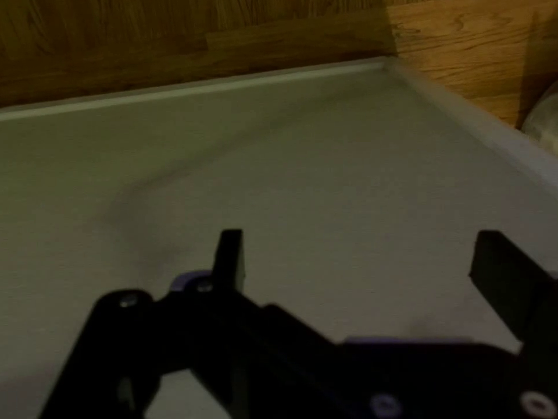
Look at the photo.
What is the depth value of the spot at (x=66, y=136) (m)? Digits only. 1.015
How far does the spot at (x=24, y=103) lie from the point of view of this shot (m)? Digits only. 1.423
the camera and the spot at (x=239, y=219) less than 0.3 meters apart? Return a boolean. False
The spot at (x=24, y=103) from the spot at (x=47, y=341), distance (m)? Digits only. 1.319
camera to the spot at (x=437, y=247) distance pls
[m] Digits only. 0.410
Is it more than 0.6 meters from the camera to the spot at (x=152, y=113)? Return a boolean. True
